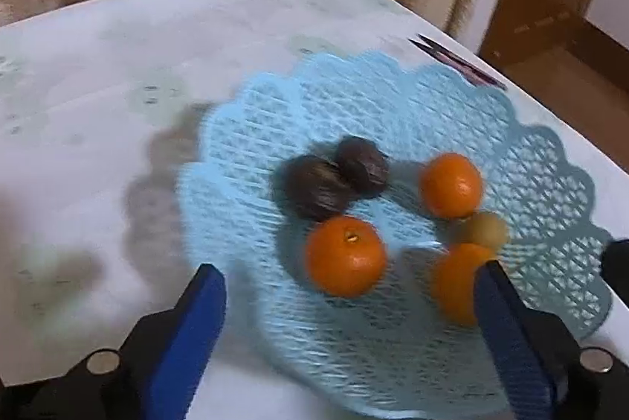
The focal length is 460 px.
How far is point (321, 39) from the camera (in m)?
0.389
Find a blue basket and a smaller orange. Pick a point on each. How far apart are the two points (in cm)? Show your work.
Blue basket: at (381, 354), depth ≈ 19.8 cm
Smaller orange: at (343, 249), depth ≈ 20.4 cm
Difference across the image ≈ 5.2 cm
Depth difference = 20.4 - 19.8 = 0.6 cm
Total distance = √(difference across the image² + depth difference²) = √(5.2² + 0.6²) = 5.2 cm
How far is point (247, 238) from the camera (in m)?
0.215
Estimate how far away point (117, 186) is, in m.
0.245
